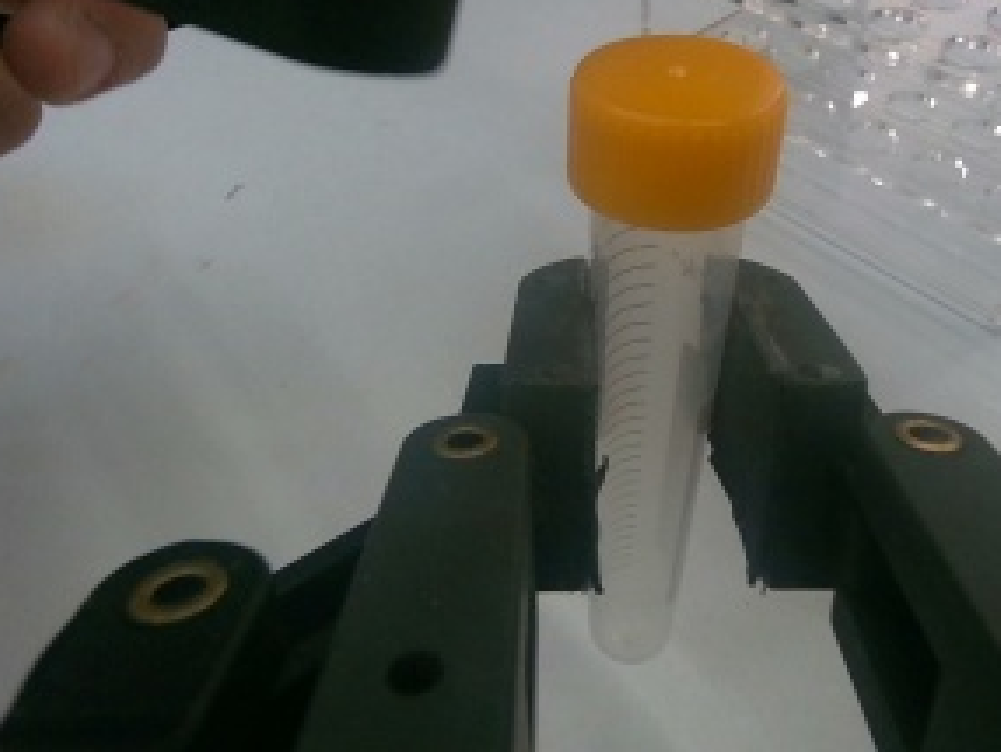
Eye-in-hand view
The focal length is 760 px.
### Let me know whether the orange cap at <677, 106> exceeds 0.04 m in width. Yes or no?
No

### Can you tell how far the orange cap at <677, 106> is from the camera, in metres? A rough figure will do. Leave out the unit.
0.07

